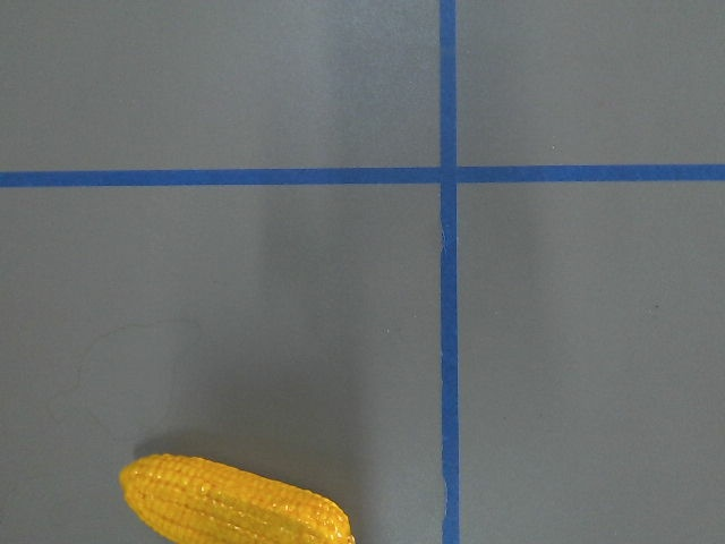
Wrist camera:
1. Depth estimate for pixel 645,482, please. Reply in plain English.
It's roughly 12.0 inches from the lens.
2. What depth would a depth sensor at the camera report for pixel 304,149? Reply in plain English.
About 12.8 inches from the camera.
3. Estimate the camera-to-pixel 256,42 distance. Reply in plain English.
Roughly 13.0 inches.
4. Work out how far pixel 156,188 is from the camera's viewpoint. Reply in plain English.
The camera is 12.9 inches from pixel 156,188.
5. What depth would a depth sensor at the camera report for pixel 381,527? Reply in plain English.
About 12.1 inches from the camera.
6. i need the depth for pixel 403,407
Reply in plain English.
It's about 12.3 inches away.
